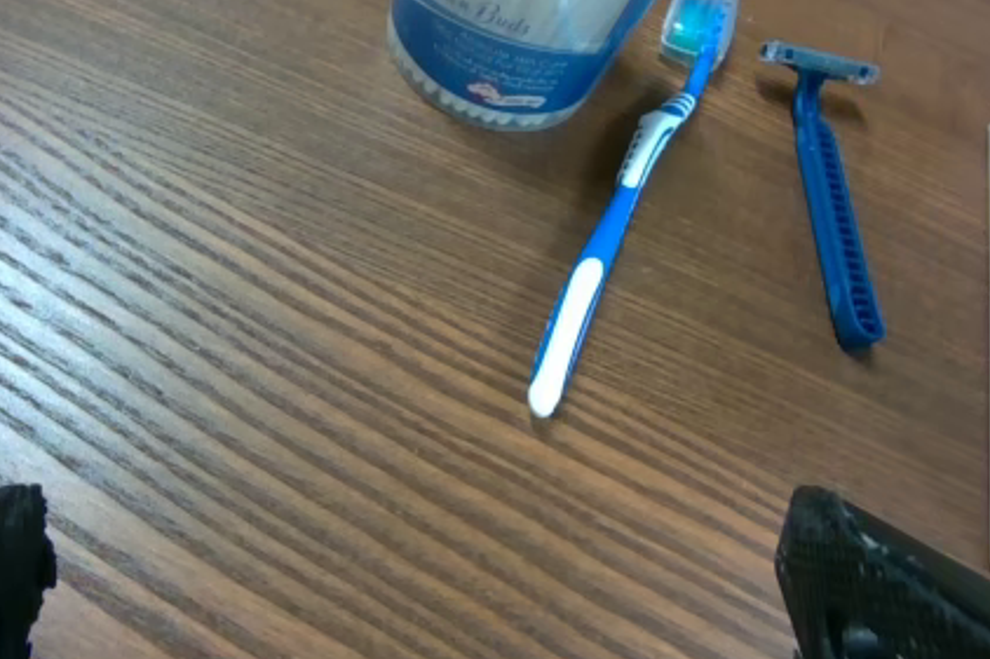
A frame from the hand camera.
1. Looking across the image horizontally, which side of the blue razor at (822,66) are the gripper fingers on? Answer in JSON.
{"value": "left"}
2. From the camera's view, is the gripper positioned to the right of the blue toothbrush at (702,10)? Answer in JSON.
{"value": false}
